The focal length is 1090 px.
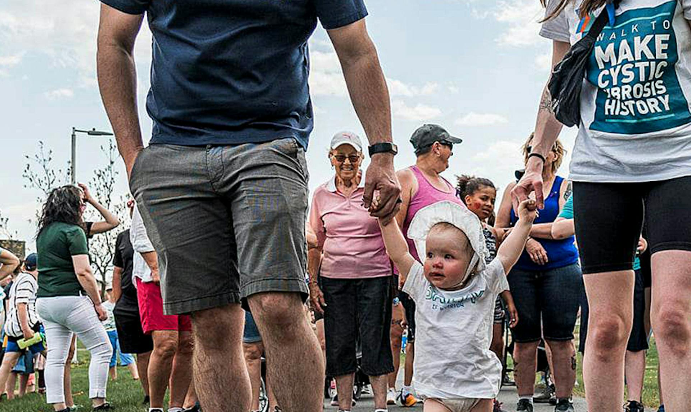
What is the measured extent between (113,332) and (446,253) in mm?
18214

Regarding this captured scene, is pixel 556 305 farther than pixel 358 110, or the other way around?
pixel 556 305

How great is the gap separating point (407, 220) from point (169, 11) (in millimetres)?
4152

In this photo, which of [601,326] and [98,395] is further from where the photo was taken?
[98,395]

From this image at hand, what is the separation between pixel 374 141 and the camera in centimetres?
406

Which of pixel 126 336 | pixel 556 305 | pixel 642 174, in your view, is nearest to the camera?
pixel 642 174

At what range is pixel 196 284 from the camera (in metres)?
3.87

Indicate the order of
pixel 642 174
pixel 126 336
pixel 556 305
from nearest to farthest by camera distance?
pixel 642 174
pixel 556 305
pixel 126 336

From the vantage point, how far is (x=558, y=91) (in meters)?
4.02

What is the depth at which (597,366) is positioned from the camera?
12.6 feet

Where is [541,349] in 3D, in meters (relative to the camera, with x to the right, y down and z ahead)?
(2.57, 1.89, 14.19)

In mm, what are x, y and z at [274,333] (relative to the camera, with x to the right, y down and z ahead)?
(-238, 438, 3804)

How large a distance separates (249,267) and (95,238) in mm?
37369

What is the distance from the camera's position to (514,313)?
831 centimetres

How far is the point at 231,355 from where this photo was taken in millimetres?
3975

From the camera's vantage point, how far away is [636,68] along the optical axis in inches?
149

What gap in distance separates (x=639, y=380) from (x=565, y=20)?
378cm

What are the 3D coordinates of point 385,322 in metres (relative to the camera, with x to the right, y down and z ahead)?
(0.29, 0.85, 8.02)

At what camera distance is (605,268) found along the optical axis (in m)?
3.86

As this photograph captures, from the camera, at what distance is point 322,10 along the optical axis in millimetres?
3964

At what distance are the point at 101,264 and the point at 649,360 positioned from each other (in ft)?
64.5

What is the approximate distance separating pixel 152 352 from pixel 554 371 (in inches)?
121
